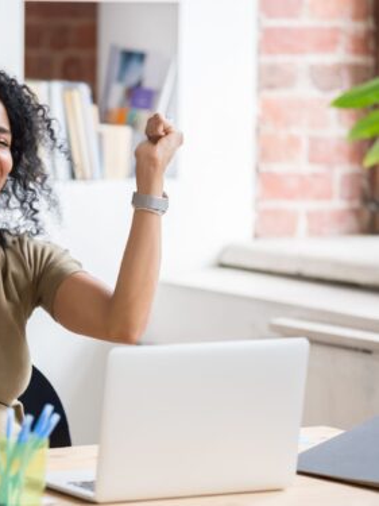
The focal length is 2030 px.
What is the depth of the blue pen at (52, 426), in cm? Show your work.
Opposite edges: (57, 413), (43, 437)
True size across the line of sight ~ 3.7 cm
Apparent size = sqrt((57 - 43)**2 + (437 - 413)**2) = 28 px
Depth = focal length * true size / apparent size = 2030 * 3.7 / 28 = 268.2 cm
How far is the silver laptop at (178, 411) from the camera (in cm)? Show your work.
Opposite edges: (46, 476), (297, 465)
True size across the line of sight ~ 35.1 cm
Apparent size = sqrt((297 - 46)**2 + (476 - 465)**2) = 251 px
Depth = focal length * true size / apparent size = 2030 * 35.1 / 251 = 283.9 cm
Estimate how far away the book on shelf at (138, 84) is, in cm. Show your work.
Opposite edges: (118, 45), (118, 123)
True size across the line of sight ~ 18.4 cm
Apparent size = 123 - 45 = 78 px
Depth = focal length * true size / apparent size = 2030 * 18.4 / 78 = 478.9 cm
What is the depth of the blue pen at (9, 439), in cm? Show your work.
Opposite edges: (11, 410), (7, 462)
True size across the line of sight ~ 6.6 cm
Apparent size = sqrt((11 - 7)**2 + (462 - 410)**2) = 52 px
Depth = focal length * true size / apparent size = 2030 * 6.6 / 52 = 257.7 cm
